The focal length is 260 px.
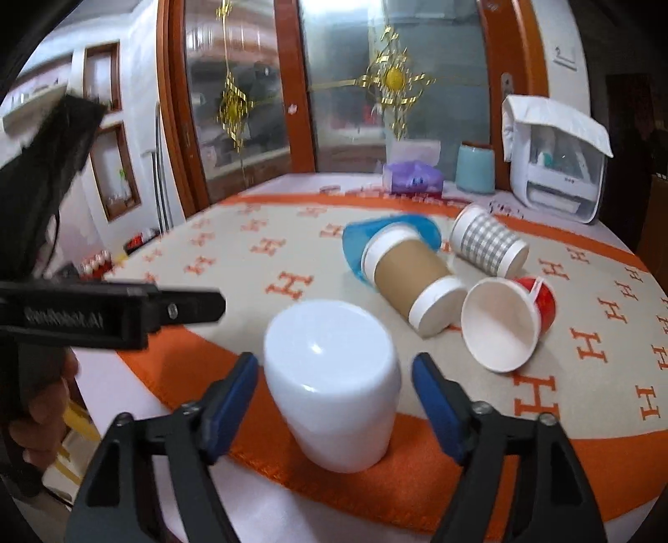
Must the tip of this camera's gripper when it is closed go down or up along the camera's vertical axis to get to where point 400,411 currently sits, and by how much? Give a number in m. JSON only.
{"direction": "down", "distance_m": 0.048}

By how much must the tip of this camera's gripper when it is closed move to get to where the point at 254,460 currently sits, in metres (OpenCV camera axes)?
(-0.054, 0.075, 0.004)

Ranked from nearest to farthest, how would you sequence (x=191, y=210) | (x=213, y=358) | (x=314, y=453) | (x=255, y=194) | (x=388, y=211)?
(x=314, y=453), (x=213, y=358), (x=388, y=211), (x=255, y=194), (x=191, y=210)

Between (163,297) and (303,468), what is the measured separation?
126 mm

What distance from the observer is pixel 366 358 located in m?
0.090

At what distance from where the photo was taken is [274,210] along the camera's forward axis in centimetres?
53.1

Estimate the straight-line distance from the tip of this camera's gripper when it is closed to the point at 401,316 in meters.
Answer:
0.121

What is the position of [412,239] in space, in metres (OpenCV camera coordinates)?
(0.069, -0.043, 0.217)

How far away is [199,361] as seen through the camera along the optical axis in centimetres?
20.6

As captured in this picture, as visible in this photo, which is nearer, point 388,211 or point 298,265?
point 298,265

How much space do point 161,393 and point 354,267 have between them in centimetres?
24.3

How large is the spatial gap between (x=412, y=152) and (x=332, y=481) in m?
0.621

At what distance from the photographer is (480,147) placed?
1.657 ft

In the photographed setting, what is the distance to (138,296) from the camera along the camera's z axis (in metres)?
0.075

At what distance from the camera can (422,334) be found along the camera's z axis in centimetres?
20.3

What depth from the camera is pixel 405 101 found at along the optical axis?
61.4 cm

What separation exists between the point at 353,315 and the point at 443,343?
130mm

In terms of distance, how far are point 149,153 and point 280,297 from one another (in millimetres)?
1424

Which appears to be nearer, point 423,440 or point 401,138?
point 423,440

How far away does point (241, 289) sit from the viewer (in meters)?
0.295

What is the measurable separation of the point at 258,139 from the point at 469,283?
1.032m

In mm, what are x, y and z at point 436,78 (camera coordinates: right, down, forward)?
(304, -624, 526)

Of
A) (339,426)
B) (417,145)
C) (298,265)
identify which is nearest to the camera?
(339,426)

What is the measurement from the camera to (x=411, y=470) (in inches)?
4.75

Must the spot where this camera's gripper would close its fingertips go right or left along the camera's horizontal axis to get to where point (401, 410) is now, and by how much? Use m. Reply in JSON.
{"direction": "right", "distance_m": 0.044}

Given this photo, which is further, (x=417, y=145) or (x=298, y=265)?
(x=417, y=145)

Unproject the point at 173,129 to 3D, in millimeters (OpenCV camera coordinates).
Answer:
(-837, -818, 939)
